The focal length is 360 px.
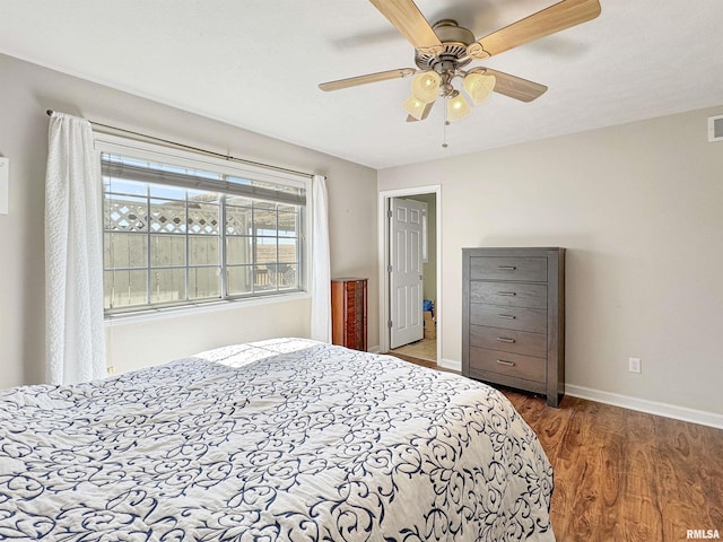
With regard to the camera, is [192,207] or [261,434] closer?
[261,434]

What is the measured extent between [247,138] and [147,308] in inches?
64.3

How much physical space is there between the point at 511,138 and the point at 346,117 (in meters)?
1.58

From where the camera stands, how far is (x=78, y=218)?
218 cm

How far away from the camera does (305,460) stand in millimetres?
1001

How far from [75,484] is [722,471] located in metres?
3.11

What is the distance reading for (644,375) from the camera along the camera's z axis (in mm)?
2959

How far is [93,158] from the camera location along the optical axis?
226 cm

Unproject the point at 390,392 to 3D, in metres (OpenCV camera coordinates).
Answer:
(0.12, 0.50, 1.49)

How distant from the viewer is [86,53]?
199 cm

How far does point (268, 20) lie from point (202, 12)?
0.95 ft

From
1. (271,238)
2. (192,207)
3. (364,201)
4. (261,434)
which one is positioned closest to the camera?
(261,434)

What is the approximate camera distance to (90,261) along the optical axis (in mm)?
2244

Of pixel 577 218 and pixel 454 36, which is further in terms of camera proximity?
pixel 577 218

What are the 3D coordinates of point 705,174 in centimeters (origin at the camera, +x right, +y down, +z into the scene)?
(253, -71, 267)

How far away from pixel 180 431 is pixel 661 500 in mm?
2330

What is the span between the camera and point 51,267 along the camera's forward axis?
2090mm

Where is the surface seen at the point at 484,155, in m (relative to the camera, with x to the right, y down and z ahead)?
(1.26, -1.19, 3.74)

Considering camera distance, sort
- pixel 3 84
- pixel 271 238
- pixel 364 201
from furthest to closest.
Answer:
pixel 364 201 → pixel 271 238 → pixel 3 84

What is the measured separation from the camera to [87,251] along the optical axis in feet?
7.27

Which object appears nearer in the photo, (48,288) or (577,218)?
(48,288)

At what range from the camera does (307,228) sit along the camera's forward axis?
373cm

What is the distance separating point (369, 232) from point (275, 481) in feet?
12.2
